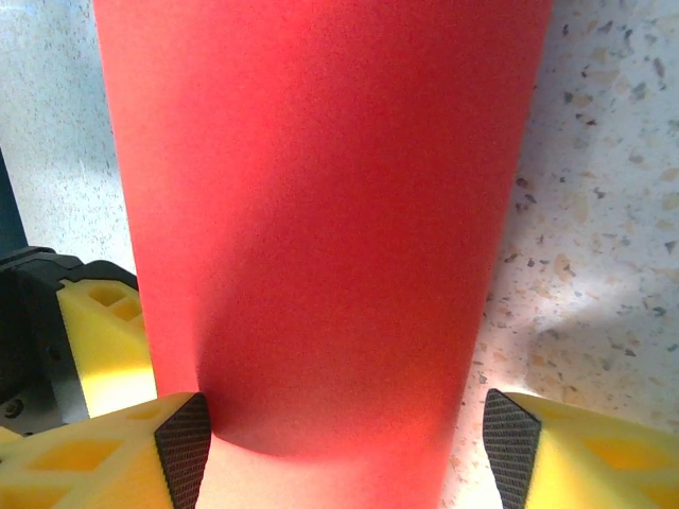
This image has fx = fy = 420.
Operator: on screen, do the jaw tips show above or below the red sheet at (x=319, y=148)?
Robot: below
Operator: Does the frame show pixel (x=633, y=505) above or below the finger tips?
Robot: below
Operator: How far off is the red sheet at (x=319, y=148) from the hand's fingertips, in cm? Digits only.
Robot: 6.0
